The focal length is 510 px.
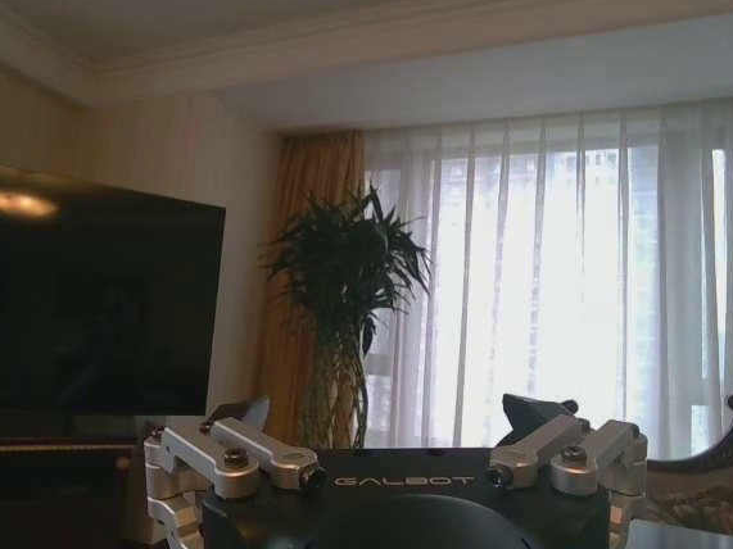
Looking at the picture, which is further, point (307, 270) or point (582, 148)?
point (582, 148)

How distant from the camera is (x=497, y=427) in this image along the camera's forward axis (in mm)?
2513

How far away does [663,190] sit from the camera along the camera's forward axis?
2.46 metres

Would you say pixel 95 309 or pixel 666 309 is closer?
pixel 95 309

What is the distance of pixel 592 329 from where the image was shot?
246.0cm

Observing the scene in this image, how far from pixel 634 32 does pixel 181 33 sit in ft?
6.35

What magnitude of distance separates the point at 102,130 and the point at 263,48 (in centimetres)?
102.9

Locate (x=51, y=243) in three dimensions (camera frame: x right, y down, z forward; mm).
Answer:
(-1207, -121, 1916)

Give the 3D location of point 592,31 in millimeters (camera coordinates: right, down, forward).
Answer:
(805, -867, 1817)

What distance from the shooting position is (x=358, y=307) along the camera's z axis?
6.969 feet

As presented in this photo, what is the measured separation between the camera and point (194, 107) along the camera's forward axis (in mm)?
2466

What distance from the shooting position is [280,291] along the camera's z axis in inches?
113.75

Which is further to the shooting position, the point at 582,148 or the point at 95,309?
the point at 582,148

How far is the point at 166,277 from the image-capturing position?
6.911 feet

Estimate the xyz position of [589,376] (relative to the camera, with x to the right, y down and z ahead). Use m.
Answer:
(1.079, 0.493, 2.429)

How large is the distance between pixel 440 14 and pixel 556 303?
1.44 meters

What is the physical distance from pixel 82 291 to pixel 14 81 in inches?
49.64

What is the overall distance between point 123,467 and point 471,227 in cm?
198.5

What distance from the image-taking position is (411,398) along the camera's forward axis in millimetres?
2724

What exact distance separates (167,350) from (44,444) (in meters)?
0.54

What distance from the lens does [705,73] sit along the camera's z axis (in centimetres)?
208.0
